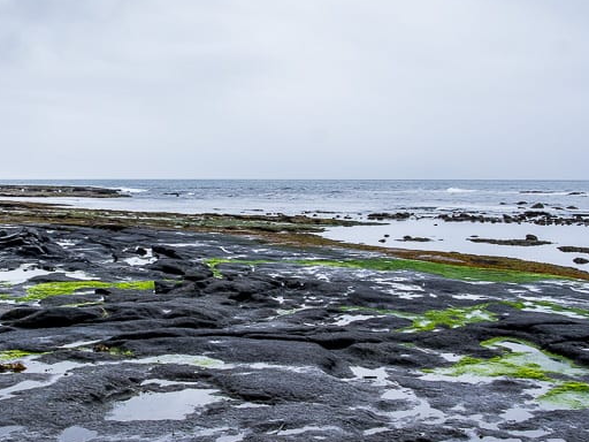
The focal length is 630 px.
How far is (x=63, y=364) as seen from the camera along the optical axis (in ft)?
29.1

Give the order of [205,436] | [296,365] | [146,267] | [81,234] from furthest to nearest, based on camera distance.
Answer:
[81,234] > [146,267] > [296,365] > [205,436]

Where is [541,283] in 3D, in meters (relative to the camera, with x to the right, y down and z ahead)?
(7.65, 1.97, 20.16)

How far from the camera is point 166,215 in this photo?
50112 mm

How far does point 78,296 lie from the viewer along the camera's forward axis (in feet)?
47.8

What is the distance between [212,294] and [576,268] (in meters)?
16.9

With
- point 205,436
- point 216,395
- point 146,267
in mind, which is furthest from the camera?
point 146,267

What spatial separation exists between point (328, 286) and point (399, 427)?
10.5 metres

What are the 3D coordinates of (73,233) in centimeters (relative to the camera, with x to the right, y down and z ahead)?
(-1115, 61, 3076)

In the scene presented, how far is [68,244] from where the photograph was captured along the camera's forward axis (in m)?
26.4

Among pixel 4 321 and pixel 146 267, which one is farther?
pixel 146 267

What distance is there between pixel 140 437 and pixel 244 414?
132 cm

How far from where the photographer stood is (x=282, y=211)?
216 ft

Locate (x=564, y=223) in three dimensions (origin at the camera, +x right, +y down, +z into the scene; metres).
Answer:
(22.00, 0.27, 53.24)

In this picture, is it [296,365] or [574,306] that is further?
[574,306]

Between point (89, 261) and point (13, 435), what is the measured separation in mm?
15550

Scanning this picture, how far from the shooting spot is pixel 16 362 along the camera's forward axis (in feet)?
28.7

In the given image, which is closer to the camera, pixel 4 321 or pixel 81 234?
pixel 4 321

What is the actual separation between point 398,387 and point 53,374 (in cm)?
472

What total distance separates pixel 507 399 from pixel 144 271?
13.4m

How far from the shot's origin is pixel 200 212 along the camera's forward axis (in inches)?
2345

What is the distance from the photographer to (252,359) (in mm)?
9665

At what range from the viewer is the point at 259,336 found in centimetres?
1113
